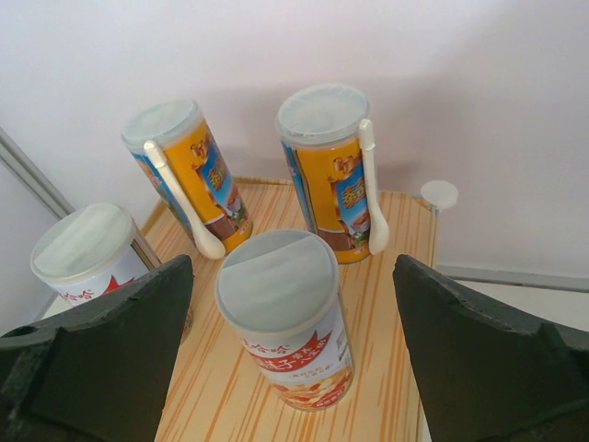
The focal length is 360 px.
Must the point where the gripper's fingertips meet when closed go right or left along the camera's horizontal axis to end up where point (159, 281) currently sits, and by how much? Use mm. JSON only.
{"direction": "left", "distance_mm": 41}

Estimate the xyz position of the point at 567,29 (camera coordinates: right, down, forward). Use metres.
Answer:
(0.264, -0.187, 0.348)

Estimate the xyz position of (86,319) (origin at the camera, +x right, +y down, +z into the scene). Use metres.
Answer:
(-0.048, 0.023, 0.081)

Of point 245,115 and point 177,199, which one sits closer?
point 177,199

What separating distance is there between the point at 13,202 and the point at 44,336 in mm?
819

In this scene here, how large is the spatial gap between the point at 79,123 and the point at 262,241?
54.8 centimetres

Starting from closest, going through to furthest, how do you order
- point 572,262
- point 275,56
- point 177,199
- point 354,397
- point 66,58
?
point 354,397 → point 177,199 → point 275,56 → point 66,58 → point 572,262

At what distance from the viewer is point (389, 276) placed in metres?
0.310

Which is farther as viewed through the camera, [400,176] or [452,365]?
[400,176]

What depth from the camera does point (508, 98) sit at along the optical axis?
0.411m

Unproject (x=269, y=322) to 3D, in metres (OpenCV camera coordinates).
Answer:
(-0.013, 0.048, 0.170)

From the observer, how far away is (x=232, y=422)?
0.252m

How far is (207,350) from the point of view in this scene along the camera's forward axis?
11.58 inches

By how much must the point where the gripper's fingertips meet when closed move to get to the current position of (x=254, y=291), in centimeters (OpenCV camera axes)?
(-2.0, 1.9, 3.2)

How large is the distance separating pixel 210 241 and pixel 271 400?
143 millimetres

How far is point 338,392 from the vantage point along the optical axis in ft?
0.790

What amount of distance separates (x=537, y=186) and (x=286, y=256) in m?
0.455

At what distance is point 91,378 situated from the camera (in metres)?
0.074

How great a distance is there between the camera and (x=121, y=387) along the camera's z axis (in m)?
0.087

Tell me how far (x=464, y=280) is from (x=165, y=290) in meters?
0.629

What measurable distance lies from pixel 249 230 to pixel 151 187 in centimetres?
39.0

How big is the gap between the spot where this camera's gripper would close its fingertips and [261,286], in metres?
0.040

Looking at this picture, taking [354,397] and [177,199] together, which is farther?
[177,199]

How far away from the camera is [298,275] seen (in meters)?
0.182

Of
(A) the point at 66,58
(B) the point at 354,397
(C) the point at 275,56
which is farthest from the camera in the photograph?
(A) the point at 66,58

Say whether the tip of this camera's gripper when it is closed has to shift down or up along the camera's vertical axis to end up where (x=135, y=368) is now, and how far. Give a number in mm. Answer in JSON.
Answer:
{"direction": "down", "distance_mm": 22}

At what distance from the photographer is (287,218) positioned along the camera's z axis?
37.8 centimetres
